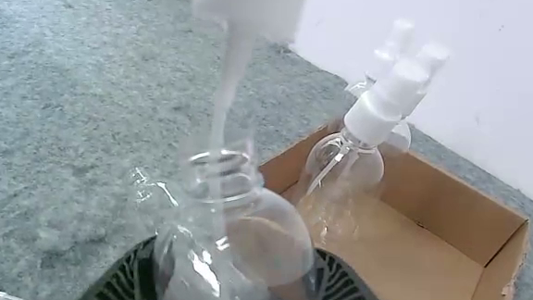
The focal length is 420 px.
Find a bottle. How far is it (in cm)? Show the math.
Position in the image: (235, 293)
Edges: (156, 265), (314, 262)
Span in pixels = √((314 − 156)² + (265 − 262)²) = 158 px
Actual span ≈ 4.4 cm
Distance from the camera = focal length × actual span / span in pixels = 420 × 4.4 / 158 = 11.7 cm
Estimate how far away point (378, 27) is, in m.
0.506
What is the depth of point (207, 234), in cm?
11.2
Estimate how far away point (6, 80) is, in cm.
34.0
